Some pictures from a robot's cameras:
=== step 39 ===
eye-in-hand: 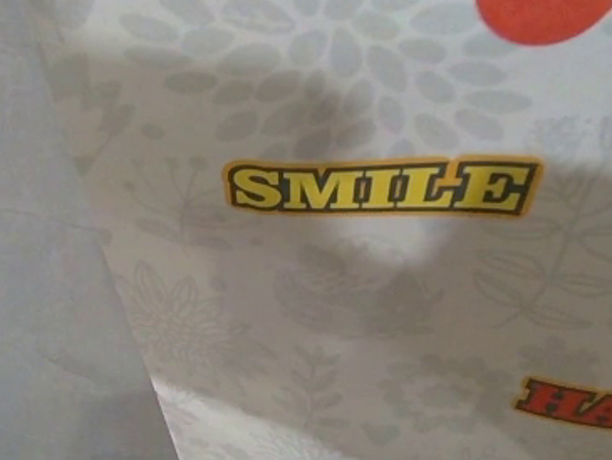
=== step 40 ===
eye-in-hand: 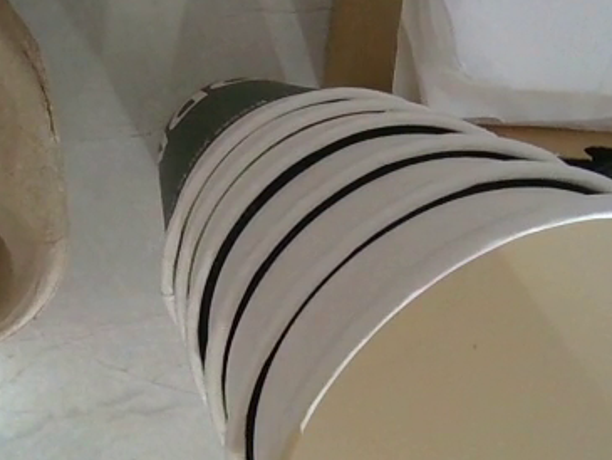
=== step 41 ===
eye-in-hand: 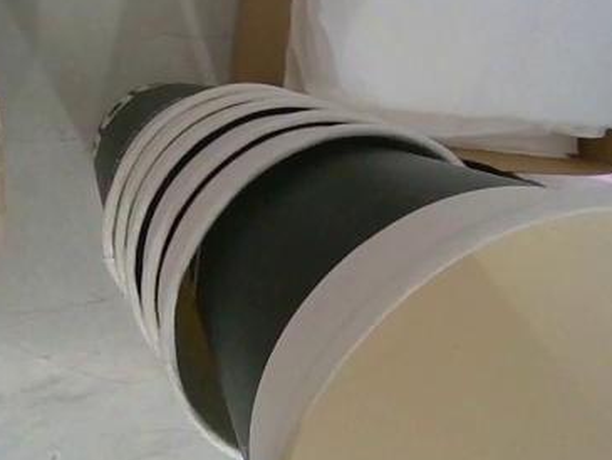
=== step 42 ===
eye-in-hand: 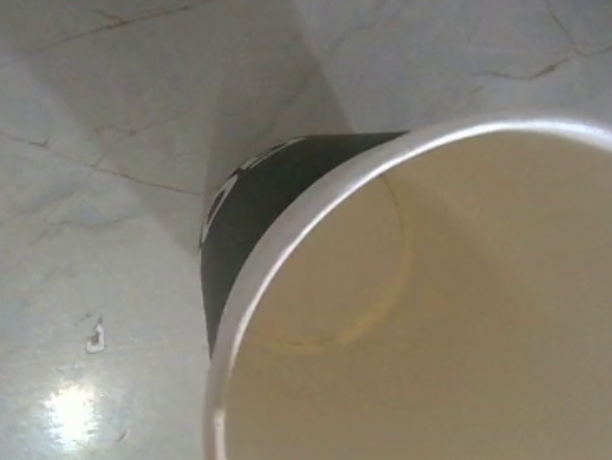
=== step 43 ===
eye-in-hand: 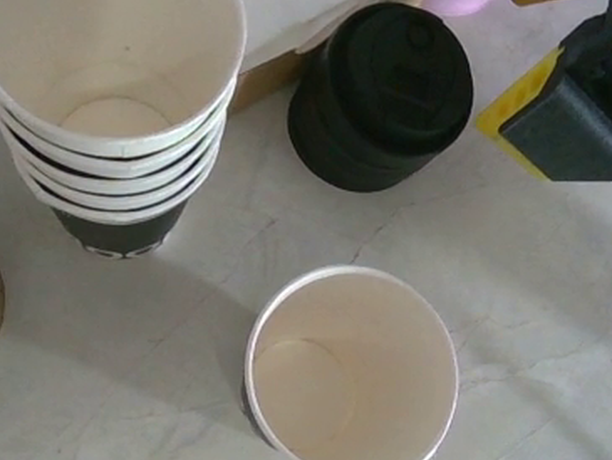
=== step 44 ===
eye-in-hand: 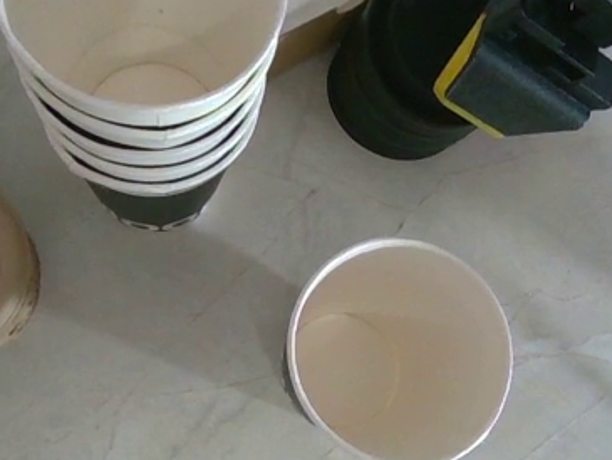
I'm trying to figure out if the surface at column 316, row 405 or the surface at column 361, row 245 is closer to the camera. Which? surface at column 361, row 245
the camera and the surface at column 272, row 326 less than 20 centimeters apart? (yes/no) no
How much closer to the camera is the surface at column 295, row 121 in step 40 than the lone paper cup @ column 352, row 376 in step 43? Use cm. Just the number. 23.5
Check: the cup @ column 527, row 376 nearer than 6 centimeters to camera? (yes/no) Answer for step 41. no
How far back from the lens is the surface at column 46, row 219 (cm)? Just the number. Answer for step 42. 18.4
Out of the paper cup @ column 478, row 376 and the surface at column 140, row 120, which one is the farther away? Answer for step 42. surface at column 140, row 120
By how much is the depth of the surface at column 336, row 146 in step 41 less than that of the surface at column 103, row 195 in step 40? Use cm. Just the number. 12.5
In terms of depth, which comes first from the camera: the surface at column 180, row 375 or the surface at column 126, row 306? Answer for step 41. surface at column 180, row 375
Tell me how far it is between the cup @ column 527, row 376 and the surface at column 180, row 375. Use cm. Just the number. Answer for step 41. 7.3
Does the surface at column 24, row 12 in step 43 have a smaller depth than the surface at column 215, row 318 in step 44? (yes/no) yes
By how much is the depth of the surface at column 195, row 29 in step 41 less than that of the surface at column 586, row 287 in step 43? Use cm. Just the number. 13.5
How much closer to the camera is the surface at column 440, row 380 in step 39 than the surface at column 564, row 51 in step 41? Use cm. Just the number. 25.1
